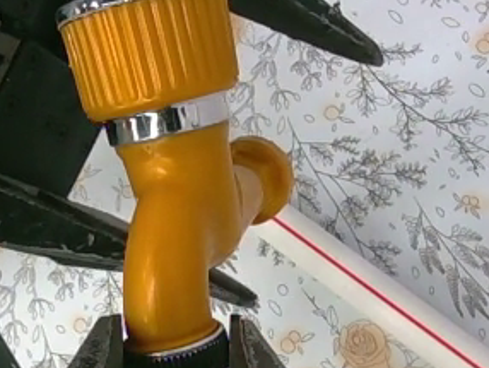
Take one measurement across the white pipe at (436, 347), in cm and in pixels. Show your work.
True span ≈ 2.4 cm
Edge pixels: (427, 361), (454, 324)
Span in pixels = √((454 - 427)² + (361 - 324)²) = 46 px
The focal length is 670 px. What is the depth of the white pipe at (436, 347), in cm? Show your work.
Distance = focal length · true span / span in pixels = 670 · 2.4 / 46 = 35.0 cm
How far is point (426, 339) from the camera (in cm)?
35.5
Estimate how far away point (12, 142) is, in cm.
19.6
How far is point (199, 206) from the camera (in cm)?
14.8
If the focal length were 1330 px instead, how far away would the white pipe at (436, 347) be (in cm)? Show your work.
Distance = focal length · true span / span in pixels = 1330 · 2.4 / 46 = 69.4 cm
